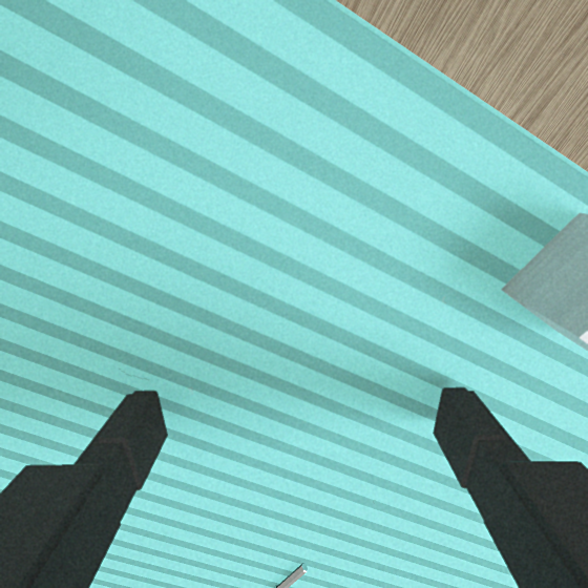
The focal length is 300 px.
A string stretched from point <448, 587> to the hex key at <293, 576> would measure 10 cm.
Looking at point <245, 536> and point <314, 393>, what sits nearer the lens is point <314, 393>.
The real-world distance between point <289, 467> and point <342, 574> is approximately 10 cm.
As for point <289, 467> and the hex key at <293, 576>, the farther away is the hex key at <293, 576>.
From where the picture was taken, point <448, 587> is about 18 cm away.
